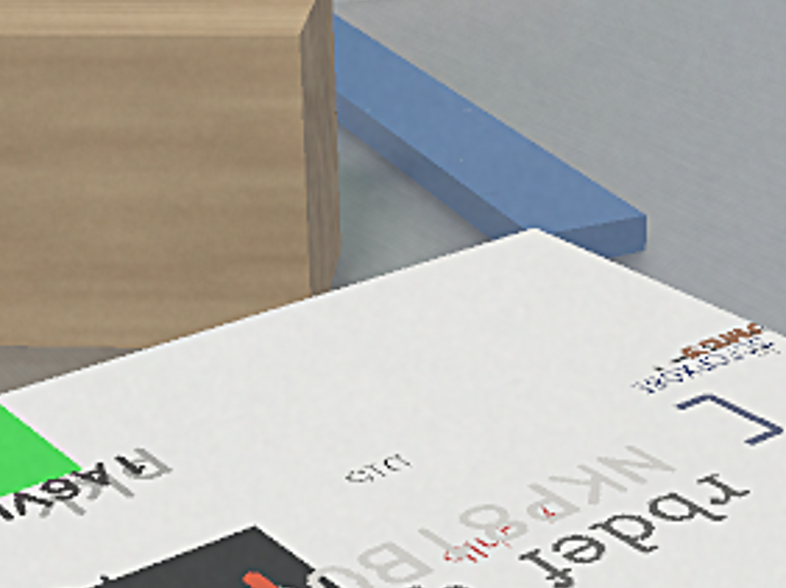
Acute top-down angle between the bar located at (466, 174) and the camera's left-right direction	67 degrees
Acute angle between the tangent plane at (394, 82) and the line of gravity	90 degrees
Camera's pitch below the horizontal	24 degrees
